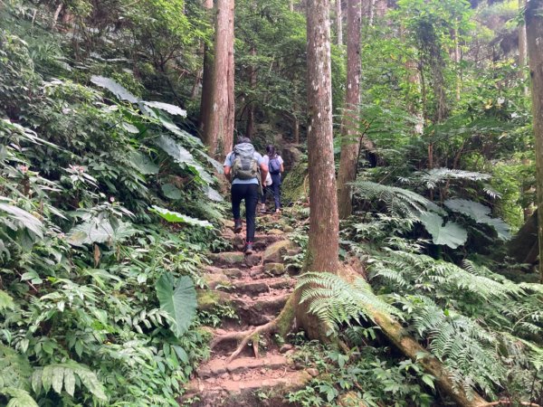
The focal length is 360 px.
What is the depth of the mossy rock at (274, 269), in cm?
553.9
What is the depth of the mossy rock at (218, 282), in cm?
487.1
